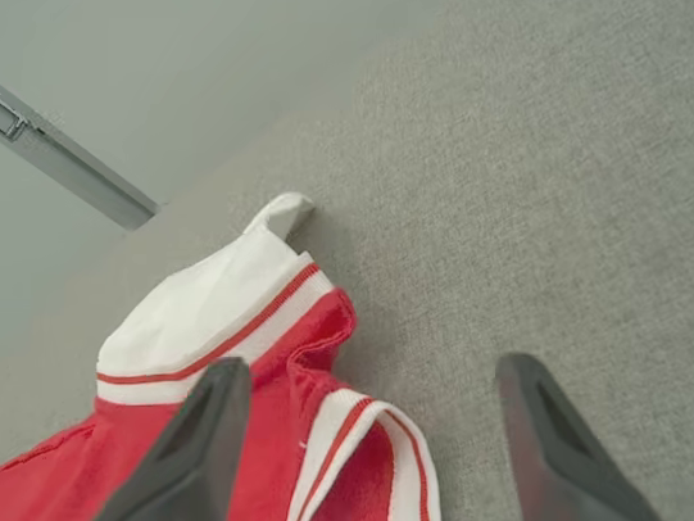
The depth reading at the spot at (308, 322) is 0.217 metres.
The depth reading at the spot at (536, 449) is 0.082 metres.
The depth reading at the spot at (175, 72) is 0.740 metres.
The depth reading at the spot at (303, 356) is 0.217 metres.
